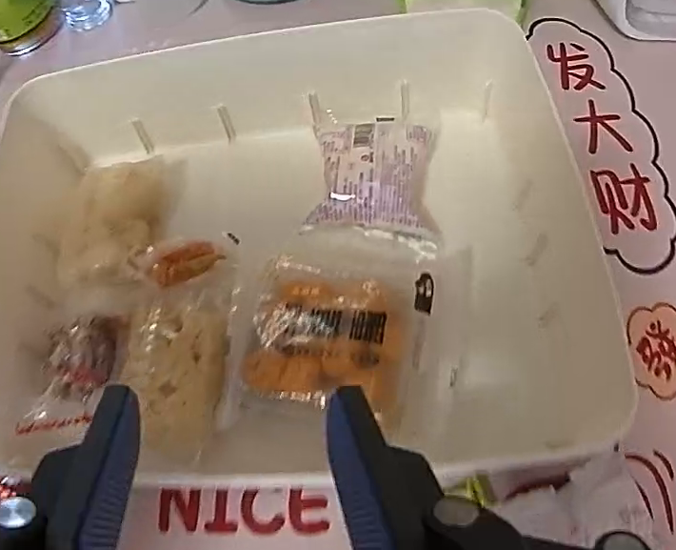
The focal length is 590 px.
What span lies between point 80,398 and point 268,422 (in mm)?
99

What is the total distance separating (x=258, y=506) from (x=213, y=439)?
0.143 ft

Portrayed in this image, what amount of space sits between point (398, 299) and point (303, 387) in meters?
0.062

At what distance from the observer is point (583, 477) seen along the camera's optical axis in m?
0.260

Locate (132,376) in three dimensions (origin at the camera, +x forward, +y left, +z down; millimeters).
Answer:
(287, 106, 54)

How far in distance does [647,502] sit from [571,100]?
0.268 m

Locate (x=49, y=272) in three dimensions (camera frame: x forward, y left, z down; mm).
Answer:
(332, 179, -1)

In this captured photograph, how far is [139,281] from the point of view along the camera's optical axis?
1.050 ft

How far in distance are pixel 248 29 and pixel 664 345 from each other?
1.250 feet

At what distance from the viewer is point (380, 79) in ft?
1.137

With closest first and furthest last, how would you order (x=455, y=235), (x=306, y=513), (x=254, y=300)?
(x=306, y=513)
(x=254, y=300)
(x=455, y=235)

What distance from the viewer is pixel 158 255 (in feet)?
1.033

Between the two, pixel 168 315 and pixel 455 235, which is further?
pixel 455 235

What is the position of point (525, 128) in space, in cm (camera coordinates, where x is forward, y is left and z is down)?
(31.3, -10.9, -8.1)

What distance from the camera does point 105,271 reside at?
323 millimetres

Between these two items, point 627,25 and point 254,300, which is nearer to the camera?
point 254,300

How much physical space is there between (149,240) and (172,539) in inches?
6.89

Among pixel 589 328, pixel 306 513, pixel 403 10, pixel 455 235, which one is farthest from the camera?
pixel 403 10

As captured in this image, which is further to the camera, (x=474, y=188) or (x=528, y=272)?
(x=474, y=188)

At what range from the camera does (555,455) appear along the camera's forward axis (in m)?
0.206

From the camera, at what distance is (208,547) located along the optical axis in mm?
277

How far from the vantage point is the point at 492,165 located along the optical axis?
359mm

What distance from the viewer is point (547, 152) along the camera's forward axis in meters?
0.286
